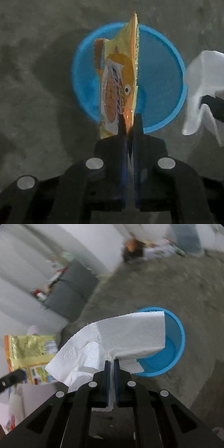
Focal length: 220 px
(1) If you measured from the camera, would the grey concrete floor at pixel (23, 19) or the snack wrapper at pixel (118, 83) be closer?
Solution: The snack wrapper
(2) Point (168, 94): more than 80 centimeters from the lens or not? True or false?
Solution: False
(3) How far from the grey concrete floor at pixel (23, 19) is point (35, 86) in cm?
Solution: Approximately 24.8 centimeters
